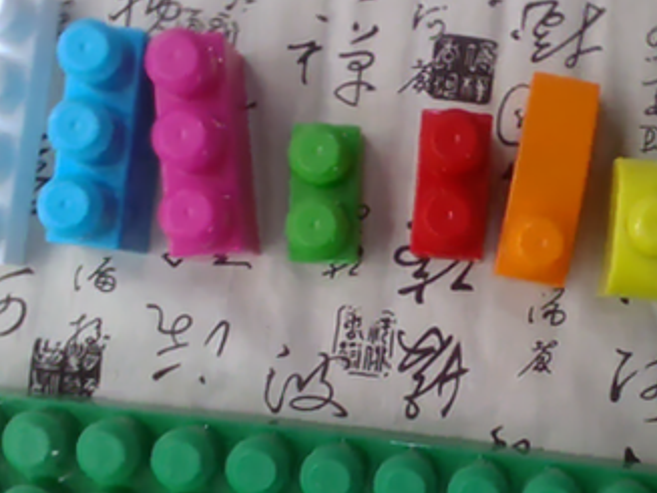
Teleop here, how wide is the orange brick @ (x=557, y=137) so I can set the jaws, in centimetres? 3.0 centimetres
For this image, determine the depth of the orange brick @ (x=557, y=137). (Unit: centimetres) 38.9 centimetres
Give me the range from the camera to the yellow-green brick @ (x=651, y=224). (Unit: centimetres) 36.6 centimetres
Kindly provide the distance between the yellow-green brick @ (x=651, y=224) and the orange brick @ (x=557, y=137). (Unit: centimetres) 5.7 centimetres
